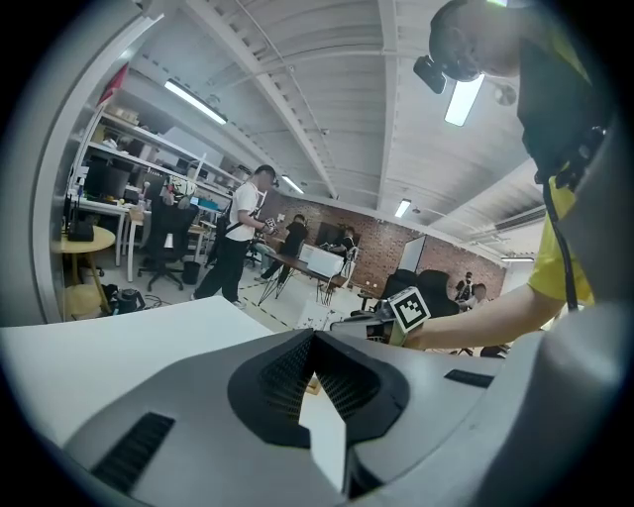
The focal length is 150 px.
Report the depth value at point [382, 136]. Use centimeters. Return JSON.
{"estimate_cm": 180.2}
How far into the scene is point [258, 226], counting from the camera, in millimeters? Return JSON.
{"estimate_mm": 1387}
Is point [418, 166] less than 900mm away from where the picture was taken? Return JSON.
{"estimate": false}
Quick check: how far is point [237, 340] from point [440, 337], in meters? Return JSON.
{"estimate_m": 0.504}
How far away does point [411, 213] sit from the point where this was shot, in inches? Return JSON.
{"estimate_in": 156.3}
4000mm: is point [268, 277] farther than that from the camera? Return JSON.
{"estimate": false}
